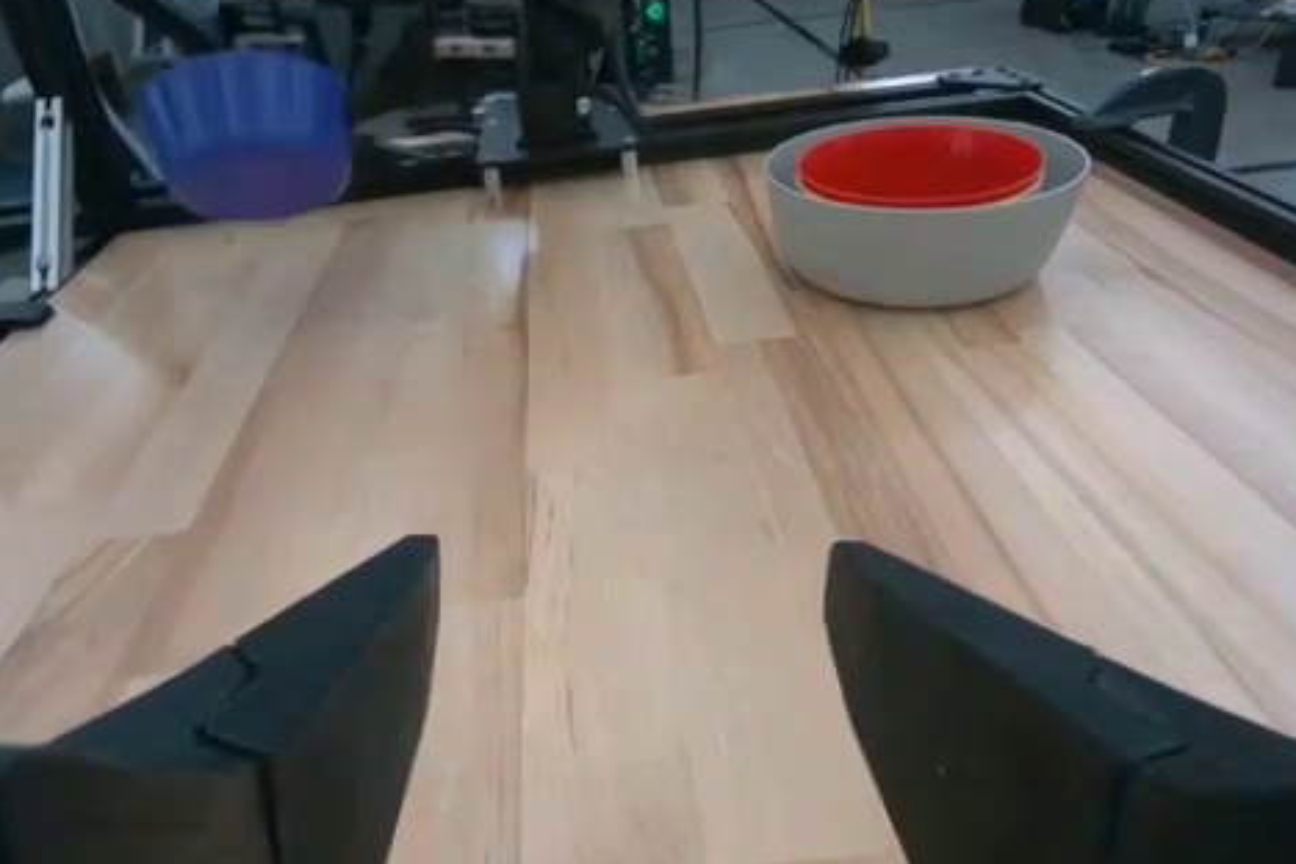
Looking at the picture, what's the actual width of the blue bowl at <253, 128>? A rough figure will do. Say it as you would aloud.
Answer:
Ten centimetres.
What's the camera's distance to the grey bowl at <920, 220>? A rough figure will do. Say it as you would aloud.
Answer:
Forty-two centimetres.
